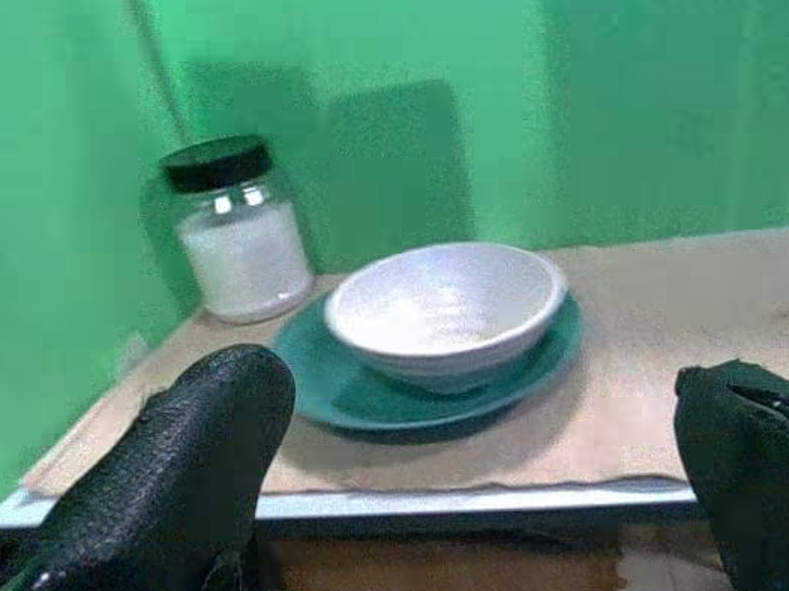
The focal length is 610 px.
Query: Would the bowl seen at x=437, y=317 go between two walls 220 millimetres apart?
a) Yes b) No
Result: a
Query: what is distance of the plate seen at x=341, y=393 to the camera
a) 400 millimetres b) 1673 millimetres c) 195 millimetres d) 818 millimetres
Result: a
